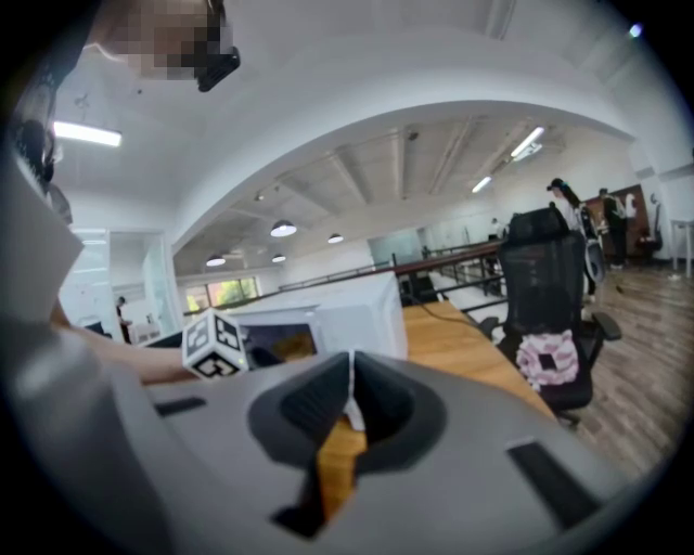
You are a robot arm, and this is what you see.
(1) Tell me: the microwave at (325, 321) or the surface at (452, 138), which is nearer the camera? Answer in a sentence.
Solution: Of the surface at (452, 138) and the microwave at (325, 321), the one nearer the lens is the microwave at (325, 321).
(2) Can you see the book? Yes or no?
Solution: no
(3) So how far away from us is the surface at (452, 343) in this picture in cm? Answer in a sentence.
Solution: The surface at (452, 343) lies at roughly 43.7 cm from the camera.
